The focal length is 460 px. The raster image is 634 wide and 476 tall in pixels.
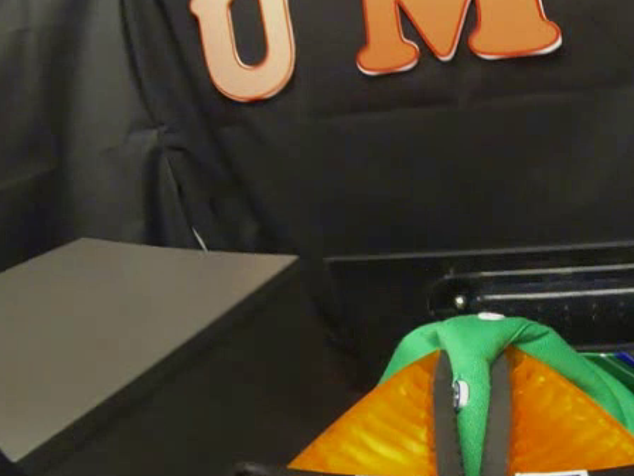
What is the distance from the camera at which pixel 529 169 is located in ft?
2.506

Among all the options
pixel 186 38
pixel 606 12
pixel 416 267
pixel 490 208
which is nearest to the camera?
pixel 416 267

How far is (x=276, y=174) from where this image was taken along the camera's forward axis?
110.4 cm

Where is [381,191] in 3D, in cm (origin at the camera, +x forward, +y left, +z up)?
(95.9, -13.3, 11.0)

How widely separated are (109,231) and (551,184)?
3.596 feet

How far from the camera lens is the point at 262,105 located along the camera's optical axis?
1.035m

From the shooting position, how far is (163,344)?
0.342 m

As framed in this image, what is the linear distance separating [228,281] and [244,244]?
878mm

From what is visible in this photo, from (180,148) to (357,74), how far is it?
0.605 metres

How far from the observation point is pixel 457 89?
77.2 centimetres

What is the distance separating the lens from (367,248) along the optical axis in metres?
1.055

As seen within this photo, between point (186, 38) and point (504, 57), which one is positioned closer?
point (504, 57)

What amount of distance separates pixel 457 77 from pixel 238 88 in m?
0.533

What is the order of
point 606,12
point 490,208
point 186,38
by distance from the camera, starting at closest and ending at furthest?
1. point 606,12
2. point 490,208
3. point 186,38

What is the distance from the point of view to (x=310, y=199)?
3.541 feet

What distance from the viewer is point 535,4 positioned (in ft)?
2.050

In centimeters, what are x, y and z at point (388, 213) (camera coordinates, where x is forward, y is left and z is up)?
(97.4, -15.0, 6.0)

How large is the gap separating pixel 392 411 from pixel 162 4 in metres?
1.334

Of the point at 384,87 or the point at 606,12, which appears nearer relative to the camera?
the point at 606,12

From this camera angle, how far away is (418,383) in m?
0.118

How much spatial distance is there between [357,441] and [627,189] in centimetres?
80.5

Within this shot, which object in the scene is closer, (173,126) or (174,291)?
(174,291)

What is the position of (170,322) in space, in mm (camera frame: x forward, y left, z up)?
(377, 128, -83)
